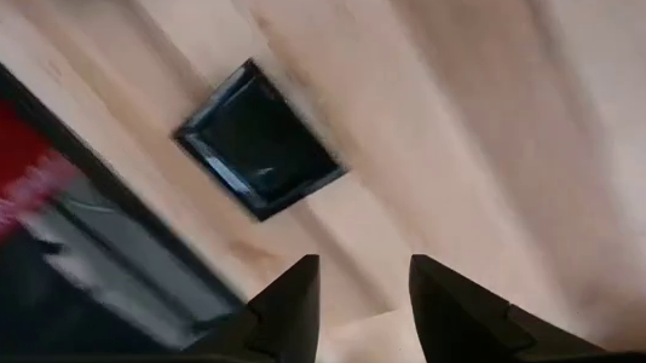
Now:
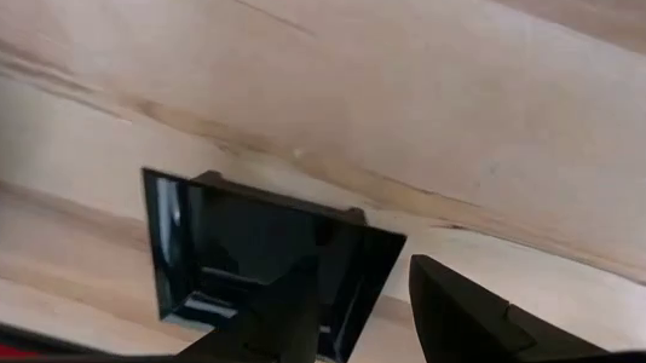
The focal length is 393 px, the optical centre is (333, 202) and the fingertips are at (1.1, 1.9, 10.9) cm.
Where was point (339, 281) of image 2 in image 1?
[294, 174]
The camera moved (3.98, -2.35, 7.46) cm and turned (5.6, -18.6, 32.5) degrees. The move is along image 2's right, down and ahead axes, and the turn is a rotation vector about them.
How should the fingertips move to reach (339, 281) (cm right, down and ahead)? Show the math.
Same point in image 1: (294, 174)
Lens distortion: small
With the camera's turn undone = (294, 174) rotated by (-5.6, 18.6, -32.5) degrees = (418, 200)
Parallax in y = 200 - 281 = -81 px
Pixels from centre = 200 - 202 = -2 px
Depth = (focal length · move down - pixels from centre · move ahead) / parallax = (393 · (-2.35) - (-2) · 7.46) / (-81) = (-923.55 - (-14.92)) / (-81) = -908.63 / (-81) = 11.2 cm
Right of the camera = (x - centre x) · depth / focal length = (339 - 333) · 11.2 / 393 = 0.2 cm
Down from the camera = (y - centre y) · depth / focal length = (281 - 202) · 11.2 / 393 = 2.3 cm
From the fingertips = (right, down, depth) - fingertips = (0.2, 2.3, 11.2) - (1.1, 1.9, 10.9) = (-0.9, 0.4, 0.3) cm
Would closing now pinch that exact spot? yes
